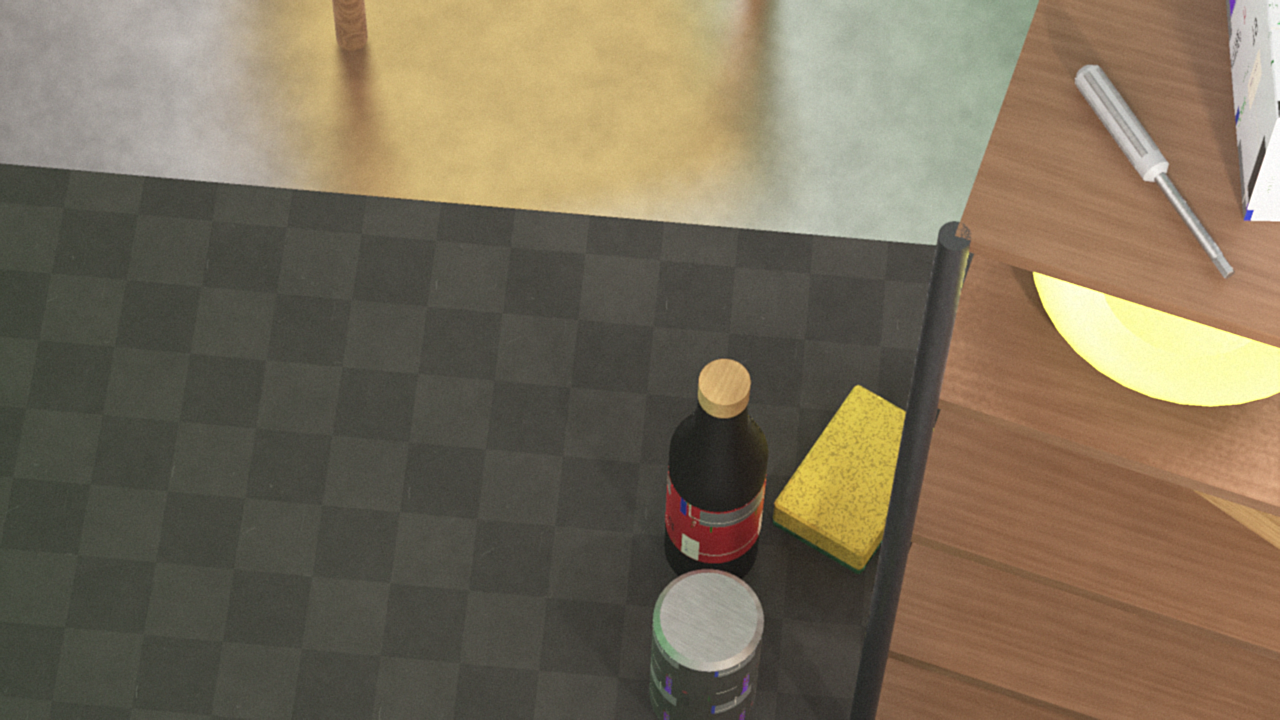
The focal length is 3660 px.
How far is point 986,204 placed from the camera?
1689 mm

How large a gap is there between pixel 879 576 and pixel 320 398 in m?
0.502

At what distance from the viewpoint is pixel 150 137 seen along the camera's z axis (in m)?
3.172

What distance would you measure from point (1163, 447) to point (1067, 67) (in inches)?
8.30

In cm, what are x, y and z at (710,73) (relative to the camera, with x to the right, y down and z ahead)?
(6.2, -25.2, 321.2)

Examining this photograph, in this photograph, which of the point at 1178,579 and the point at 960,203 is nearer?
the point at 1178,579

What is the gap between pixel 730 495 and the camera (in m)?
2.195

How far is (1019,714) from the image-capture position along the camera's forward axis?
227.0 cm

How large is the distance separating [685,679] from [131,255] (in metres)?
0.506

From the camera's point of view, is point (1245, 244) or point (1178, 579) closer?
point (1245, 244)

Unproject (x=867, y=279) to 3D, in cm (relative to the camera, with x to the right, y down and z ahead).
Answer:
(15.1, -5.3, 242.1)

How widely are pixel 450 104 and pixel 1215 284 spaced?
159.1 cm

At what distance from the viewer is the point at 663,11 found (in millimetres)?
3240

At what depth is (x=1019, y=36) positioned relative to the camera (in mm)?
3234

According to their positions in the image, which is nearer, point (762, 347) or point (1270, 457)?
point (1270, 457)

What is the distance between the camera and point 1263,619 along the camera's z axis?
1.949 meters

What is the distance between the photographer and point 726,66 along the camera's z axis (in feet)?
10.548

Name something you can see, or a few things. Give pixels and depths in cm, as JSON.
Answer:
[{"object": "bottle", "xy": [716, 478], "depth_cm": 218.4}, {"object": "screwdriver", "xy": [1142, 152], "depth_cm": 168.7}]
